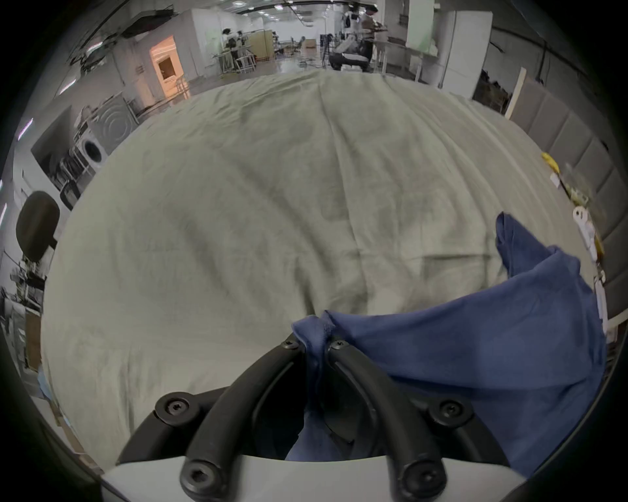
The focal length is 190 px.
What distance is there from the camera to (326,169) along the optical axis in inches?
6.71

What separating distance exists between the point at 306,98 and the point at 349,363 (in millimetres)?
404

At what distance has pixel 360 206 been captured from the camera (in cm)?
14.9

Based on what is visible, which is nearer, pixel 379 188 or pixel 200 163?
pixel 379 188

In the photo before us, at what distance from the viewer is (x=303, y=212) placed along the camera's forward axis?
0.15 m

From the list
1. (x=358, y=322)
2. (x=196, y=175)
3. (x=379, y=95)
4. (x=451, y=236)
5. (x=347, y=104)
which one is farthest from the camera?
(x=379, y=95)

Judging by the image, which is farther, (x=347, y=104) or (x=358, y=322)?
(x=347, y=104)

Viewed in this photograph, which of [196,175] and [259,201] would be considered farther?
[196,175]

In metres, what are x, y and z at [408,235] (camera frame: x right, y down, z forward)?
(0.075, -0.013, 0.137)

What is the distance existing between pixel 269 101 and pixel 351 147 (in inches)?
9.57

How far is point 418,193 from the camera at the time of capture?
0.507 ft

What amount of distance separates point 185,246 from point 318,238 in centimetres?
11.7

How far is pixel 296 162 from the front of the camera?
0.582ft

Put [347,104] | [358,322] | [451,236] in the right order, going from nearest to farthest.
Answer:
[358,322]
[451,236]
[347,104]

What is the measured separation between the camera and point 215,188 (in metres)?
0.17

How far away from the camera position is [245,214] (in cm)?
14.9

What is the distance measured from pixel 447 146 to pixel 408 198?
6.53 inches

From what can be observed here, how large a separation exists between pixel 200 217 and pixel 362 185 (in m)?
0.15

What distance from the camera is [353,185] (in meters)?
0.16

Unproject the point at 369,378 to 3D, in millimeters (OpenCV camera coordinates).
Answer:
(22, 50, 60)

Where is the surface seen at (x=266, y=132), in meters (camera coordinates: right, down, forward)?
(-0.065, -0.163, 0.215)

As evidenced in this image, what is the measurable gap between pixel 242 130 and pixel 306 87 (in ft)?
0.81

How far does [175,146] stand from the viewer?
9.25 inches
